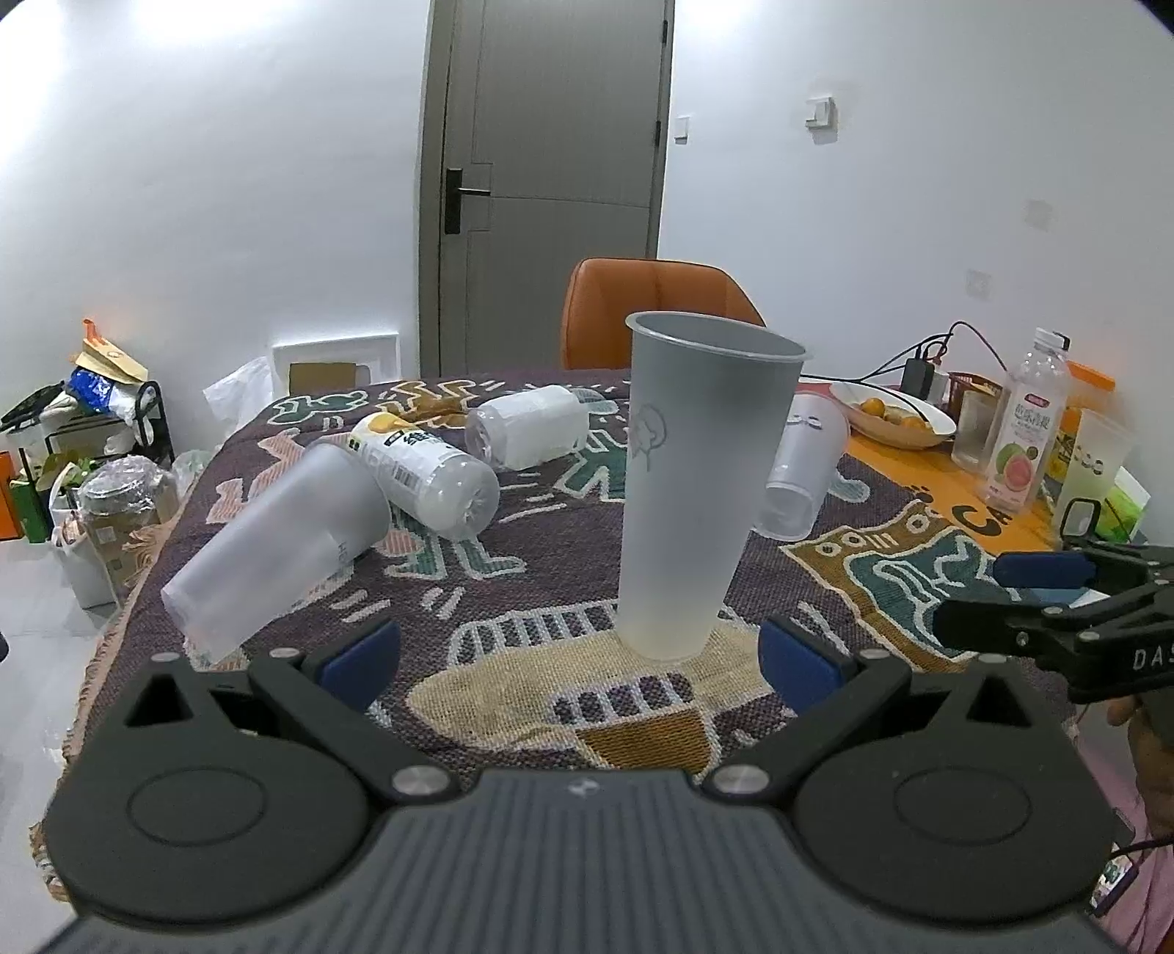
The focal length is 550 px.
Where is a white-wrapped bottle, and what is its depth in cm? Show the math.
Pixel: (446, 488)
Edges: (403, 509), (441, 440)
Span in the image = sqrt((441 - 403)**2 + (509 - 440)**2) = 79 px
Real span ~ 5.7 cm
Depth = focal length * real span / span in the image = 550 * 5.7 / 79 = 39.7 cm
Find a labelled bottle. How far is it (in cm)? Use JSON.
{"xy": [1033, 398], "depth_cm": 44.6}
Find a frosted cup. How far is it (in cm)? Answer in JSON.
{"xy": [711, 382], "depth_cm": 20.8}
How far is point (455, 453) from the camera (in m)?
0.379
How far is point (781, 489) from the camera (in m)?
0.393
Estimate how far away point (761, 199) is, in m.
1.317
